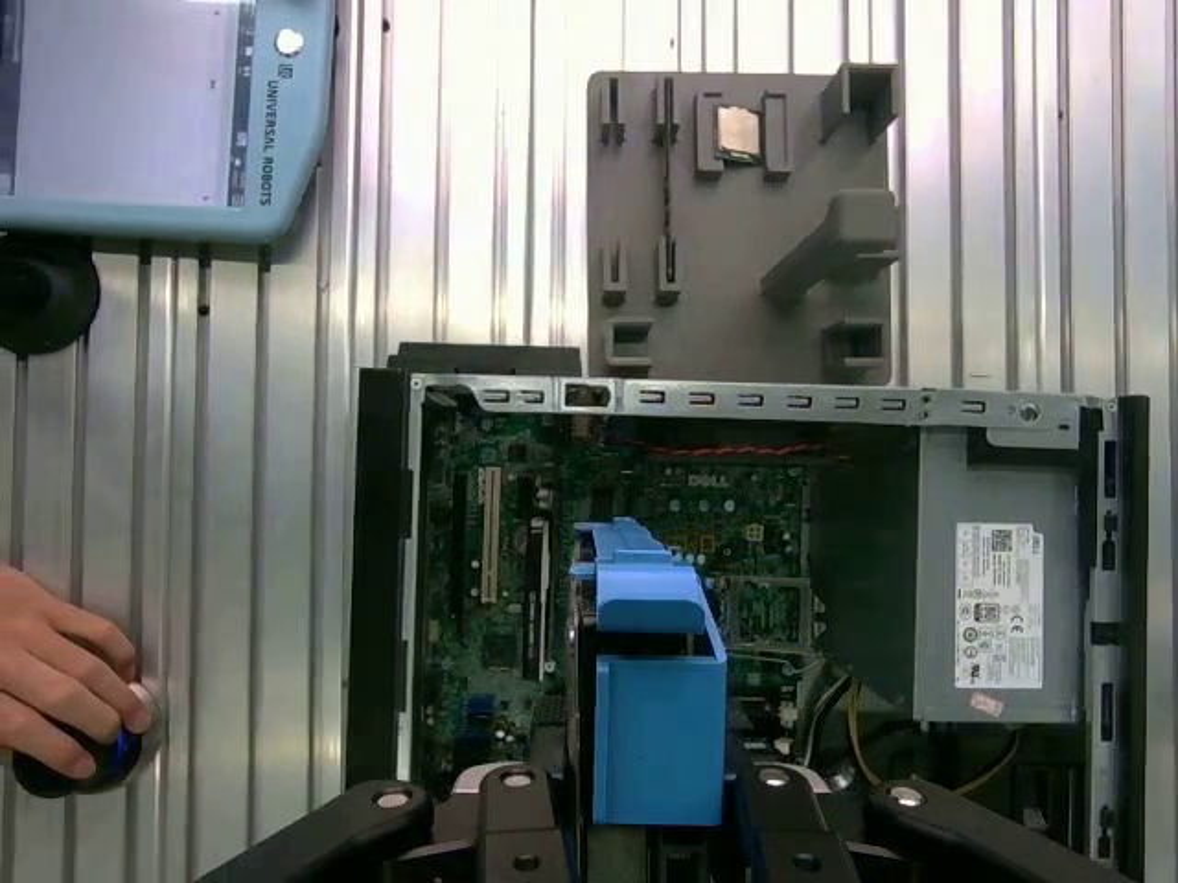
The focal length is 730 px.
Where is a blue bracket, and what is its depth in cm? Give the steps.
Position in the image: (659, 716)
Endpoints: (597, 678), (725, 666)
Size in pixels = sqrt((725 - 597)**2 + (678 - 666)**2) = 129 px
Physical size ~ 2.1 cm
Distance = focal length * physical size / size in pixels = 730 * 2.1 / 129 = 11.9 cm
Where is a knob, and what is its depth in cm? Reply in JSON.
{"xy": [116, 758], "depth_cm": 44.8}
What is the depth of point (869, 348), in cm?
47.2
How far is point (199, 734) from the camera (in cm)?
48.4
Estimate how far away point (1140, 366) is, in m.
0.515
